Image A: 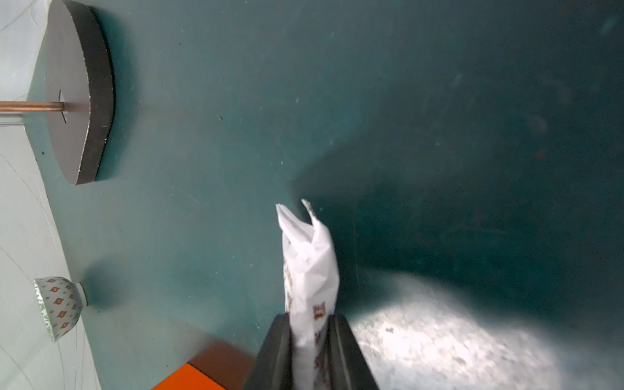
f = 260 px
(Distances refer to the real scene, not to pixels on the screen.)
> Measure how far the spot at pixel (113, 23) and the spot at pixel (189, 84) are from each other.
0.126m
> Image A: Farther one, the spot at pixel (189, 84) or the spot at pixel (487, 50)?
the spot at pixel (189, 84)
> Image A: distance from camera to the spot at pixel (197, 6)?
0.152m
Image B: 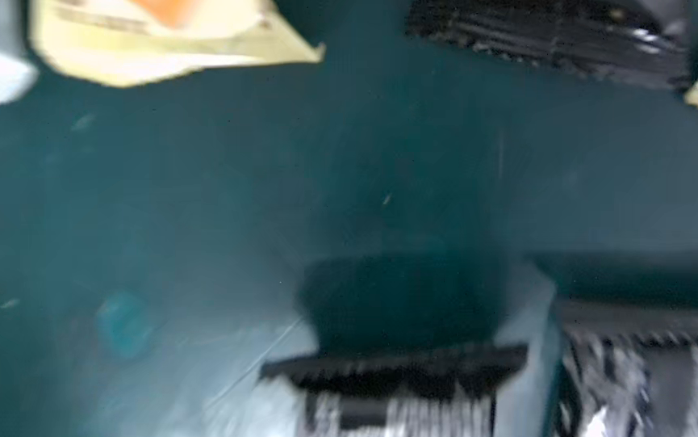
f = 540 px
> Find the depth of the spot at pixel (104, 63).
0.106m
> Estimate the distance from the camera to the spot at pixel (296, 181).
0.119m
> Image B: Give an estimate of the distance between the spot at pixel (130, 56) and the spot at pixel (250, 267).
0.048m
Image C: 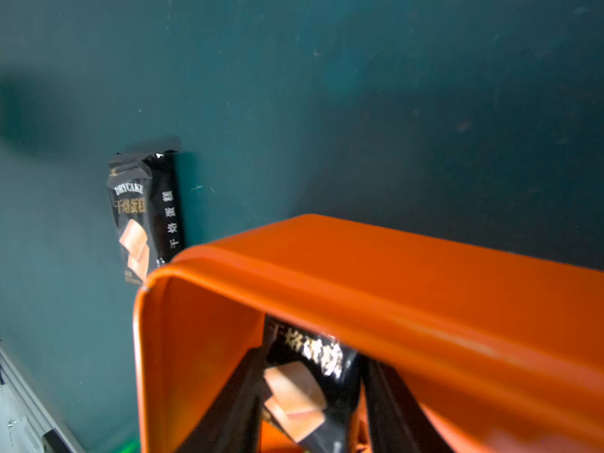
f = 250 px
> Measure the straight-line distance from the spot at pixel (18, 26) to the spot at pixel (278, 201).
0.287m
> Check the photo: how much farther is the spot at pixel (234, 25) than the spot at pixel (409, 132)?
0.028m
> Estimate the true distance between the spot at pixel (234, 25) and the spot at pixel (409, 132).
0.090m
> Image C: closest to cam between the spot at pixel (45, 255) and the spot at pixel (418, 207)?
the spot at pixel (418, 207)
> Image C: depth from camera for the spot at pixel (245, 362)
0.074m
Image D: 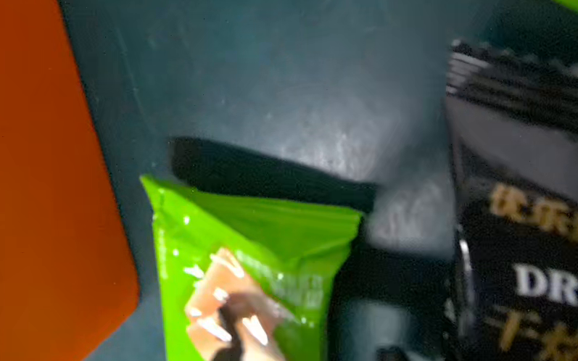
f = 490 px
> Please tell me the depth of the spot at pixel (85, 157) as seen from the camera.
0.128m
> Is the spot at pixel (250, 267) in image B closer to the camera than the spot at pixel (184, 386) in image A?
yes
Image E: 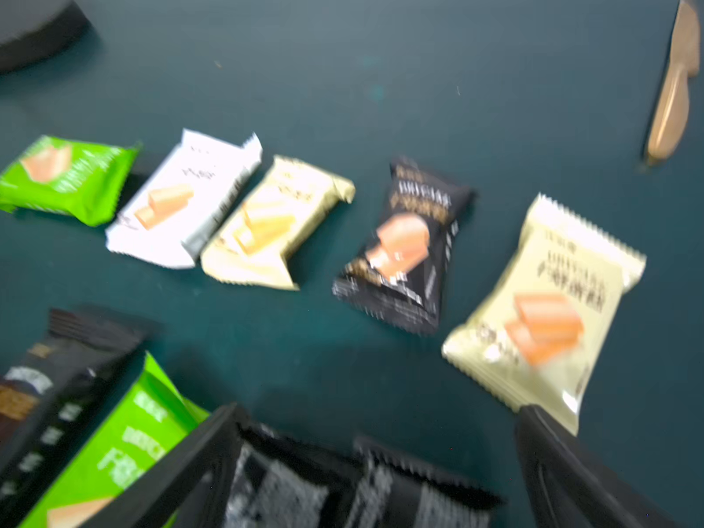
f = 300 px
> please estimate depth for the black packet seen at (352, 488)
0.102m
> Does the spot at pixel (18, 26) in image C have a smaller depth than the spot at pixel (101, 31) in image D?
no
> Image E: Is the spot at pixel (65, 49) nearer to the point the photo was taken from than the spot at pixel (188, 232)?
no
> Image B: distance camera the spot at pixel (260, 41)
0.099m
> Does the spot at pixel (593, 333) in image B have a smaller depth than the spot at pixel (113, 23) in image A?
yes
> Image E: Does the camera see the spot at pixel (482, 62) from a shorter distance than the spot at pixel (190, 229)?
no
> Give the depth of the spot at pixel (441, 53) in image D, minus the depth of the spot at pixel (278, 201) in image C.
-0.036m
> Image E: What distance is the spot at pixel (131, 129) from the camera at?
0.242m
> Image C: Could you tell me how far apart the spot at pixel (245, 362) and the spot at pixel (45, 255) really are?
0.297m
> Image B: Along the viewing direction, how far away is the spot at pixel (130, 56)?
0.104m
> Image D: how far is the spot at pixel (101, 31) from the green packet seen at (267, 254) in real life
0.064m
